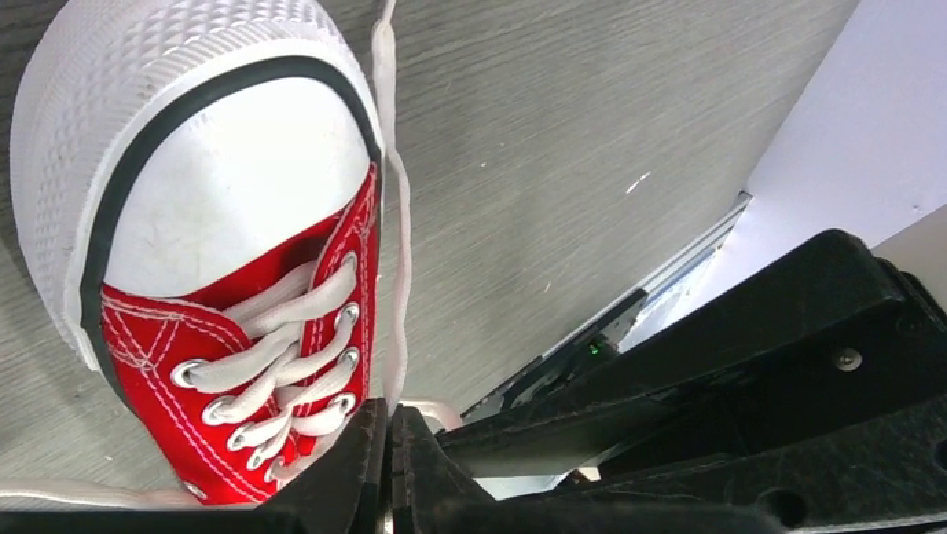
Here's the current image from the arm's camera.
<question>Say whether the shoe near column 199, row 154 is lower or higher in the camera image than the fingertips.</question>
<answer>The shoe near column 199, row 154 is higher in the camera image.</answer>
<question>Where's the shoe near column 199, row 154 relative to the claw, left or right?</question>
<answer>That's left.</answer>
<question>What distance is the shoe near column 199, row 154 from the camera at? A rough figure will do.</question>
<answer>10 cm or so.</answer>
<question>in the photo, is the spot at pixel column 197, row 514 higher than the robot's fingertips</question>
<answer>No.</answer>
